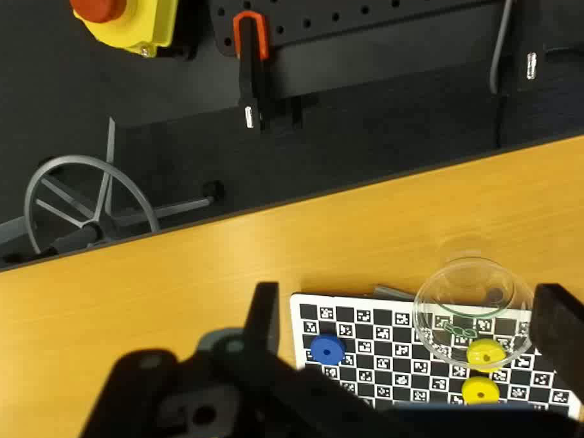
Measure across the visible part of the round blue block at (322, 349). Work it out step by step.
True size ≈ 3.9 cm
Endpoints: (310, 349), (345, 349)
Size in the image = 345 − 310 = 35 px
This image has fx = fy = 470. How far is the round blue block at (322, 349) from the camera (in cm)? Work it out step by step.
Distance = focal length × true size / size in the image = 470 × 3.9 / 35 = 52.4 cm
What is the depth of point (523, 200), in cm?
43.6
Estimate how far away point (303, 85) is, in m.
0.45
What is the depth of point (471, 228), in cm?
45.6
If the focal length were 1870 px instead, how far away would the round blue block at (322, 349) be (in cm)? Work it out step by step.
Distance = focal length × true size / size in the image = 1870 × 3.9 / 35 = 208.4 cm
